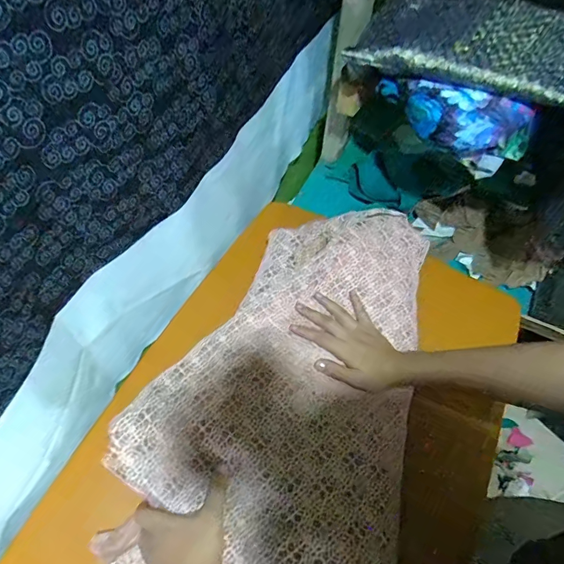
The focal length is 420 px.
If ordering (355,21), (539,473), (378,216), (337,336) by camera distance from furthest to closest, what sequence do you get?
(539,473) > (355,21) > (378,216) > (337,336)

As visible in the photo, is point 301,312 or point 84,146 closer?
point 84,146

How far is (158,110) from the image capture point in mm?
456

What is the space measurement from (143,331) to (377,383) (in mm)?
377

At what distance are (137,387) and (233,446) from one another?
0.544 meters

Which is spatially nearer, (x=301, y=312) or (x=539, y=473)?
(x=301, y=312)

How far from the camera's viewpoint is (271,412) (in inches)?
18.00

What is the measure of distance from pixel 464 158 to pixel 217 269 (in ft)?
1.757

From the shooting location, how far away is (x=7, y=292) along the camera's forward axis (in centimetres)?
38.1

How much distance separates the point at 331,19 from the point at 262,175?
0.925ft

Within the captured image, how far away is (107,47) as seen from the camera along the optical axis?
0.372 meters

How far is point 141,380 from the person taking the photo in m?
0.922

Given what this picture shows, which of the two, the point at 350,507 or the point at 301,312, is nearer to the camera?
the point at 350,507

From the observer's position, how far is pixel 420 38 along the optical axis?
728 millimetres

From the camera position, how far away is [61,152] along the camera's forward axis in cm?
38.3

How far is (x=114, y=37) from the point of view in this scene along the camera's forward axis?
374mm

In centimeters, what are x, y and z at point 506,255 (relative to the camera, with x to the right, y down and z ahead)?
(43.9, -4.6, 82.7)

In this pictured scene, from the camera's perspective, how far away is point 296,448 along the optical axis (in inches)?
17.23

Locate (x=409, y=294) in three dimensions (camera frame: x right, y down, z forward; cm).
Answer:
(17.8, 2.1, 58.4)

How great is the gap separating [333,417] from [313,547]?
134 millimetres

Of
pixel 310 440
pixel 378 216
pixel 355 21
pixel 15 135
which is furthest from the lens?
pixel 355 21

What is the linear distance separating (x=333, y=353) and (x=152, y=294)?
0.304 m

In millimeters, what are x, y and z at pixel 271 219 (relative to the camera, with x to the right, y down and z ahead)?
(-20, -117, 836)
